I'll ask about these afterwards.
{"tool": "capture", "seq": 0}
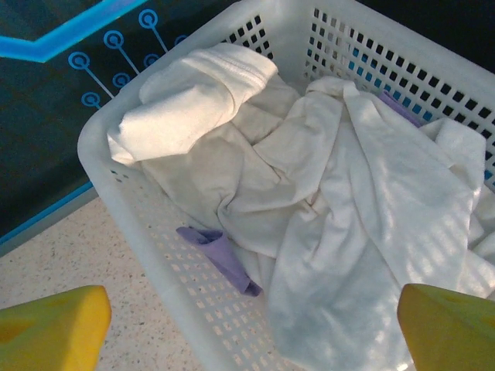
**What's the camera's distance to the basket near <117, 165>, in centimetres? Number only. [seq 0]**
24.9

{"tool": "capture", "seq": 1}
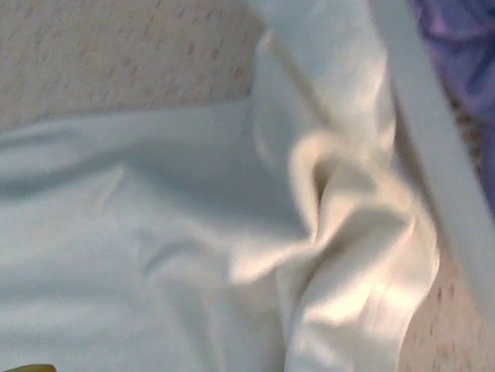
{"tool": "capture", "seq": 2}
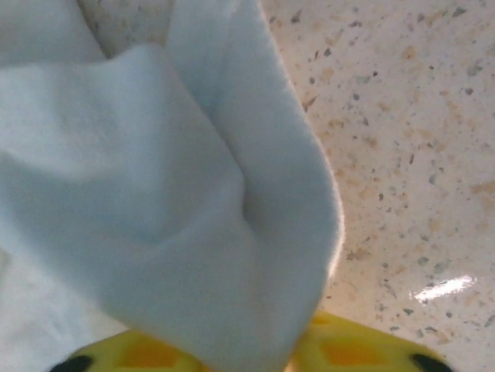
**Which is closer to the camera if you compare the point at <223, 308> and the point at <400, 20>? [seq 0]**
point at <223, 308>

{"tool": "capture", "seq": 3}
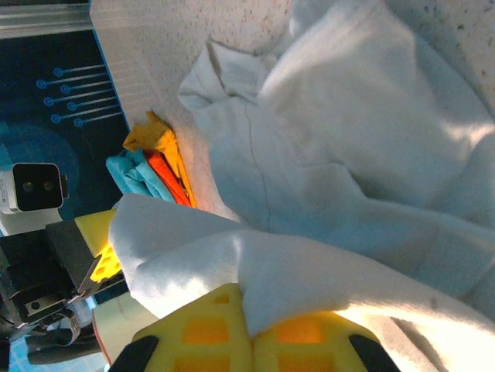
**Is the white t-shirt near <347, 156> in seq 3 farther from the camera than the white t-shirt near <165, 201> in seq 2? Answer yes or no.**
yes

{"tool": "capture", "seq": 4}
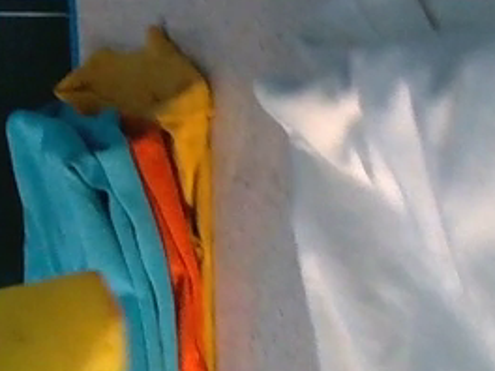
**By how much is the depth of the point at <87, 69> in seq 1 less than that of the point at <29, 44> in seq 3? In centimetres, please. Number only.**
35.2

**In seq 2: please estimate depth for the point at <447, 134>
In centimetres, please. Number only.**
9.7

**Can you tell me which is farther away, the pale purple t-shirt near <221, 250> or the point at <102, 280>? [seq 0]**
point at <102, 280>

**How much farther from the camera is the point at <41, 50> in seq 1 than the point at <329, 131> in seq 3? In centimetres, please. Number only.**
9.6

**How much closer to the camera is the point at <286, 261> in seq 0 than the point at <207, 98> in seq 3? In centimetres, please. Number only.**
5.9

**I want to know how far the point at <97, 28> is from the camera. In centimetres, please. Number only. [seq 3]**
59.9

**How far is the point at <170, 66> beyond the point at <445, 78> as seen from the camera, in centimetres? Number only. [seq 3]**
23.1

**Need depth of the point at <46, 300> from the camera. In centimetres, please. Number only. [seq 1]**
22.6

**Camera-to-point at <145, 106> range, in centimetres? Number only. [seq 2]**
9.8

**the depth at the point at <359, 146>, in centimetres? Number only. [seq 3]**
16.0

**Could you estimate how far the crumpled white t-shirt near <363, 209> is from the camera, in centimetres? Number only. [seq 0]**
22.6

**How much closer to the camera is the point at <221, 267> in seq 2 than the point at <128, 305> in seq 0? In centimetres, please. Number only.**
21.8

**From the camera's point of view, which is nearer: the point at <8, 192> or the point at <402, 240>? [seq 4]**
point at <402, 240>

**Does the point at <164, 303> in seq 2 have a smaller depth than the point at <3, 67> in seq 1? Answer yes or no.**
yes

